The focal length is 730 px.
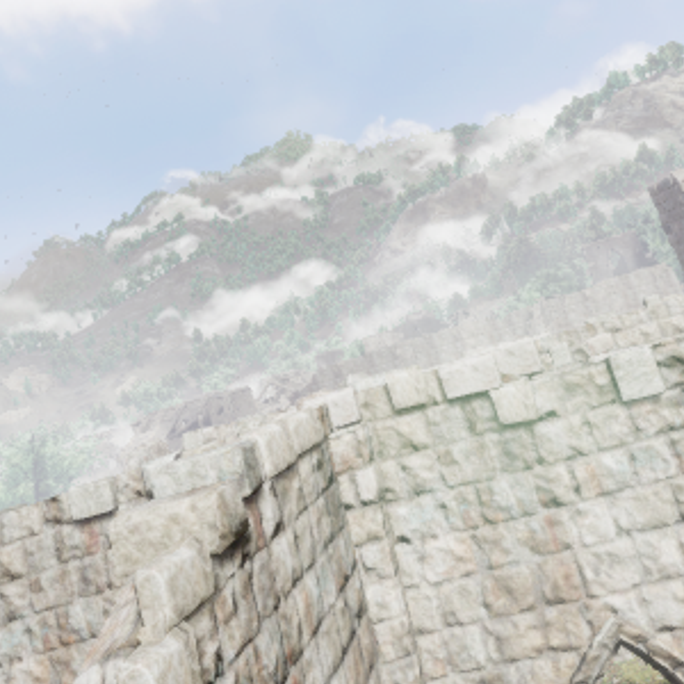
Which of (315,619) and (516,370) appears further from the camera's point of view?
(516,370)

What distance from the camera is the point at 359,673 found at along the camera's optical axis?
287 inches

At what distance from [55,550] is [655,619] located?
649 cm

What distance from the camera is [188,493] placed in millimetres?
5530

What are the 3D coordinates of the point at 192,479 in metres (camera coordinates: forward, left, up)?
(5.85, 1.12, -0.97)

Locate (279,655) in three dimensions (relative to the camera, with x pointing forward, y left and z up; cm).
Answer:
(576, 44, -212)

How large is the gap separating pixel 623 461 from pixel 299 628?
11.8ft

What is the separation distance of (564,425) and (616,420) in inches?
20.3

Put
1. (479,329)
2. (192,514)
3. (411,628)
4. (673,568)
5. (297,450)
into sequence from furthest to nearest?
(479,329)
(411,628)
(673,568)
(297,450)
(192,514)

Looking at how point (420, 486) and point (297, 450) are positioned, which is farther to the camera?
point (420, 486)

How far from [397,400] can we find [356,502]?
1110mm

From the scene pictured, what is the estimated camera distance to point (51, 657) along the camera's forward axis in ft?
30.2

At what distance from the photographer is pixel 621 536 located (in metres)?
7.70

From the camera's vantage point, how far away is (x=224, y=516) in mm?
5323

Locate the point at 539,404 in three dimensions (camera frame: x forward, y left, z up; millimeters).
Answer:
(7856, -2051, -572)

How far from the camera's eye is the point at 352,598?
299 inches

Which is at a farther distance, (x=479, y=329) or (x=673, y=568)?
(x=479, y=329)

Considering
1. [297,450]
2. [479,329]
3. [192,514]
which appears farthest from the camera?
[479,329]

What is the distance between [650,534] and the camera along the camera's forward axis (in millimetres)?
7640

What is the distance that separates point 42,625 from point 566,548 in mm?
5927

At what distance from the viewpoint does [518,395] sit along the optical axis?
7.80m

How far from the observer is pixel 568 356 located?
1691 cm

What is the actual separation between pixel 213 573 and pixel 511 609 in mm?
3967
